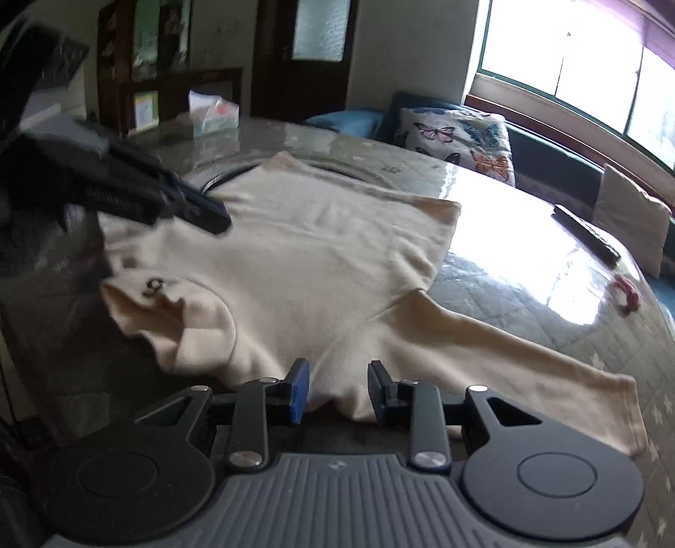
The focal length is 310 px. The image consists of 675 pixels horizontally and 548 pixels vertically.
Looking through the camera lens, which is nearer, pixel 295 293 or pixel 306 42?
pixel 295 293

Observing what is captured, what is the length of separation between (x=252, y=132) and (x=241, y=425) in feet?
2.190

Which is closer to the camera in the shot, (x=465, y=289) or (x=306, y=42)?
(x=465, y=289)

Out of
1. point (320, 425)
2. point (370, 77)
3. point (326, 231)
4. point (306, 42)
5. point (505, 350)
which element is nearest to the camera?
point (320, 425)

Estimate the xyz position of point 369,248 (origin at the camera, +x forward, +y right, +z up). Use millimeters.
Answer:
(288, 30, 40)

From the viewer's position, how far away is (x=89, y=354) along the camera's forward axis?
0.548 ft

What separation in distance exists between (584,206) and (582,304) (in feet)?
5.560

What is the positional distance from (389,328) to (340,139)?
517 mm

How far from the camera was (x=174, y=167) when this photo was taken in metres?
0.425

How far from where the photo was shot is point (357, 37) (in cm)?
157.8

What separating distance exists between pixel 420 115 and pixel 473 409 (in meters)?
1.708

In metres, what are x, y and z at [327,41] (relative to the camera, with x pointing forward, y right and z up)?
(1.905, -0.074, 1.988)

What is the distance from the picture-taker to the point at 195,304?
0.189m

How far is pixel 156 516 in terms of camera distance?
0.035m

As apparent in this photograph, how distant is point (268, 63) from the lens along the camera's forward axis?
2.036 metres

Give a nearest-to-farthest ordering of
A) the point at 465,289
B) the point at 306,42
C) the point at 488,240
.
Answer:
the point at 465,289 → the point at 488,240 → the point at 306,42

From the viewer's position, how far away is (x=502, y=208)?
437mm

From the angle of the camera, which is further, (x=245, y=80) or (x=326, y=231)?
(x=245, y=80)

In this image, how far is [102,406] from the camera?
0.468 feet

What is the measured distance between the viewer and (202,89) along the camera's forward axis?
2176 millimetres

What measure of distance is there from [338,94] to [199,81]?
1065 millimetres

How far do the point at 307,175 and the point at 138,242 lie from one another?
0.839 ft

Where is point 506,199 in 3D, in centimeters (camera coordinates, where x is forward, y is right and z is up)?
(47.6, 29.7, 16.2)
